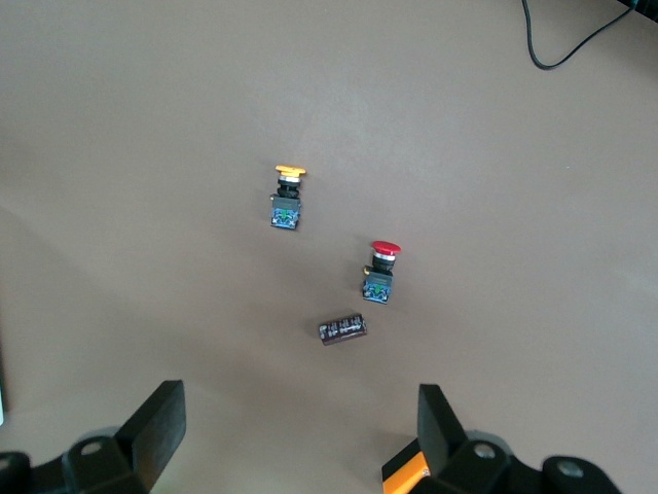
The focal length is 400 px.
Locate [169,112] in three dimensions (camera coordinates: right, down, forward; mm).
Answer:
(-217, -181, 528)

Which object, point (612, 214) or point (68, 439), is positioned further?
point (68, 439)

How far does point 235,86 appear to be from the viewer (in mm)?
518

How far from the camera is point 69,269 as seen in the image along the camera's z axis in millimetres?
568

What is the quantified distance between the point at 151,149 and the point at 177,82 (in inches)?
3.74

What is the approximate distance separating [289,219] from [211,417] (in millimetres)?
324

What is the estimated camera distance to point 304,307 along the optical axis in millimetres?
559

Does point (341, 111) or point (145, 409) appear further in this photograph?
point (341, 111)

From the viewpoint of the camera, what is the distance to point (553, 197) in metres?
0.520

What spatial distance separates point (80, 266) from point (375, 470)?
52.5cm

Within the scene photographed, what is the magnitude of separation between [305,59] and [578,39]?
341mm

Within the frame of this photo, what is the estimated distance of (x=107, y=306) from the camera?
0.573m

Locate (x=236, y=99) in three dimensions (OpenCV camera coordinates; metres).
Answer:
(-0.124, -0.196, 0.521)

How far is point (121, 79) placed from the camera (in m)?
0.524

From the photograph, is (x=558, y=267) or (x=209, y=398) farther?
(x=209, y=398)

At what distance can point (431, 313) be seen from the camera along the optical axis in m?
0.551

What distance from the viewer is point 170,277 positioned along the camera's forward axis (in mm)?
562

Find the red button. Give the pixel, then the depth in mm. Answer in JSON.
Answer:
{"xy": [381, 270], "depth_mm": 523}
